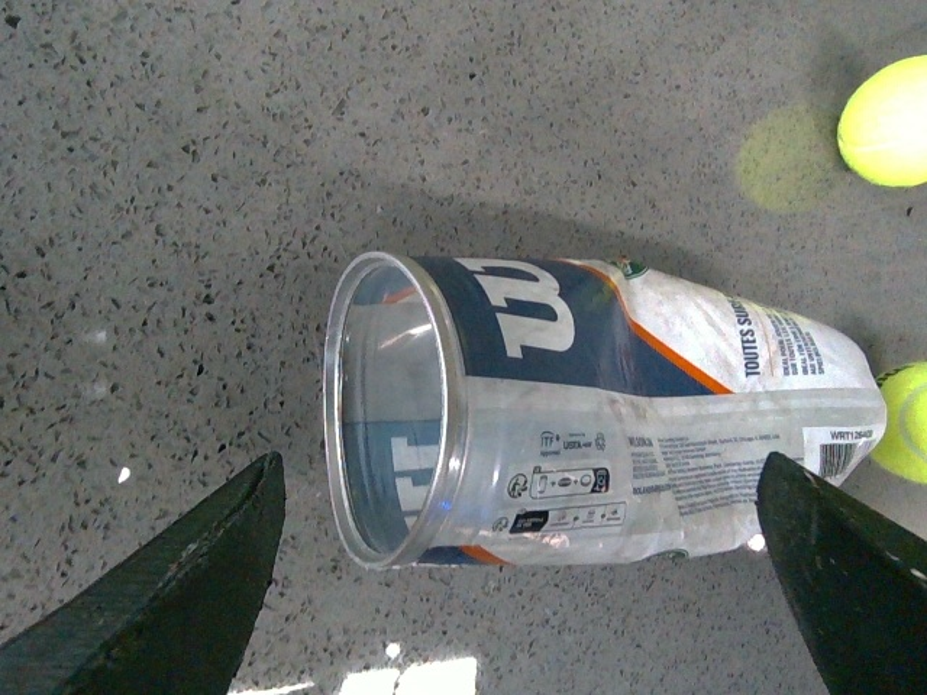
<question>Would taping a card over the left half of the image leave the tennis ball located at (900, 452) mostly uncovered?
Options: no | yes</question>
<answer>yes</answer>
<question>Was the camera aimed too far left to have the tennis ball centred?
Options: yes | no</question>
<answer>yes</answer>
